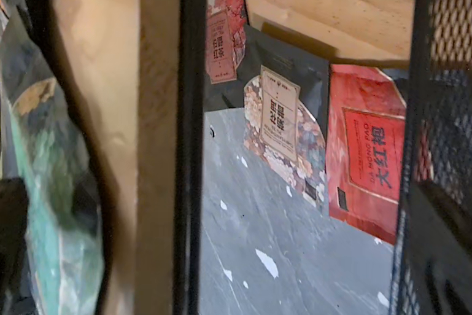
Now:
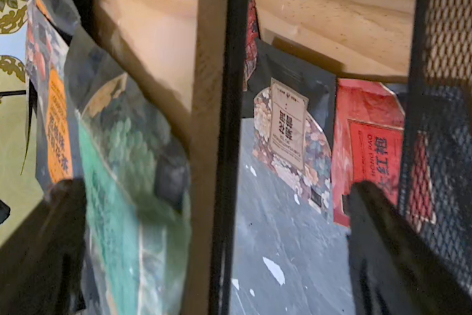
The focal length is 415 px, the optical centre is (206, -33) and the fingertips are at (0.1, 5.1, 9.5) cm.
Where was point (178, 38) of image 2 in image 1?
[121, 28]
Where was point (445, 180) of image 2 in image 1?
[449, 172]
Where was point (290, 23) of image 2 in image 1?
[280, 7]
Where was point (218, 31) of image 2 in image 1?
[169, 18]
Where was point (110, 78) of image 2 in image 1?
[40, 79]
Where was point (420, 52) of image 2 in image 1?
[423, 33]
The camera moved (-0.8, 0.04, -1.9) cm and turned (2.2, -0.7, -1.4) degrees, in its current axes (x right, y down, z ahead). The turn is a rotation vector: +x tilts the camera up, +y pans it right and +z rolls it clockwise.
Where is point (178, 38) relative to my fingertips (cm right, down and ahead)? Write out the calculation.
Same point in image 1: (121, 28)
Lens distortion: small
With the camera's turn undone = (121, 28) rotated by (-2.2, 0.7, 1.4) degrees = (124, 42)
Shift in x = 124 - 178 = -54 px
Pixels from centre = 124 - 206 = -82 px
Depth = (focal length * move right - pixels from centre * move ahead) / shift = (415 * (-0.8) - (-82) * (-1.9)) / (-54) = (-332 - 155.8) / (-54) = -487.8 / (-54) = 9.0 cm
Right of the camera = (x - centre x) * depth / focal length = (178 - 206) * 9.0 / 415 = -0.6 cm
Down from the camera = (y - centre y) * depth / focal length = (38 - (-33)) * 9.0 / 415 = 1.5 cm
Offset = (right, down, depth) - fingertips = (-0.6, 1.5, 9.0) - (0.1, 5.1, 9.5) = (-0.7, -3.6, -0.5) cm
Between the fingers? no
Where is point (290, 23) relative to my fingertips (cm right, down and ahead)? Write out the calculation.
Same point in image 1: (280, 7)
Lens distortion: small
With the camera's turn undone = (280, 7) rotated by (-2.2, 0.7, 1.4) degrees = (284, 25)
Shift in x = 284 - 290 = -6 px, too small to triangulate
Estimated depth ~ 28.6 cm
Right of the camera ~ 5.8 cm
Down from the camera ~ 3.6 cm
Offset = (right, down, depth) - fingertips = (5.8, 3.6, 28.6) - (0.1, 5.1, 9.5) = (5.7, -1.5, 19.1) cm
Between the fingers? no
